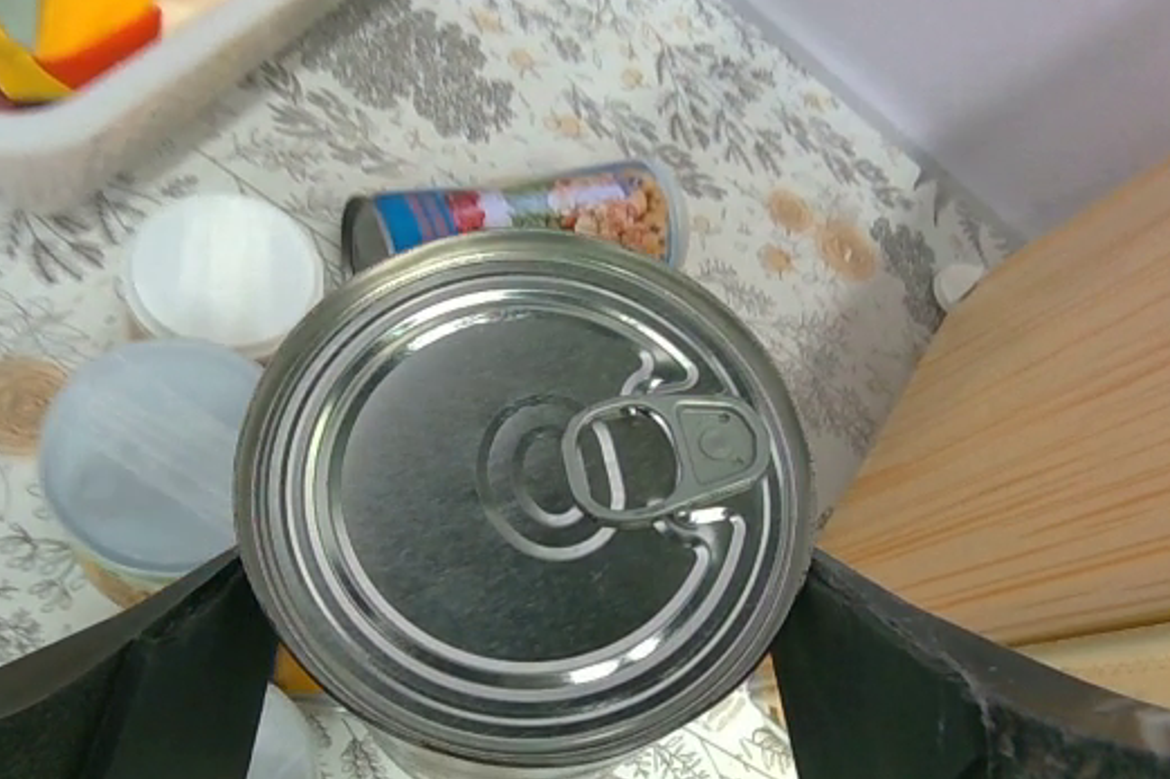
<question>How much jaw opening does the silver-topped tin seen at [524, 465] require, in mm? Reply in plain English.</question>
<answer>Edge to edge, the silver-topped tin seen at [524, 465] spans 81 millimeters.</answer>
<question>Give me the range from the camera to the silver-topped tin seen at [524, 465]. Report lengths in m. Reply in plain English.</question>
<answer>From where the picture was taken, the silver-topped tin seen at [524, 465] is about 0.131 meters away.</answer>
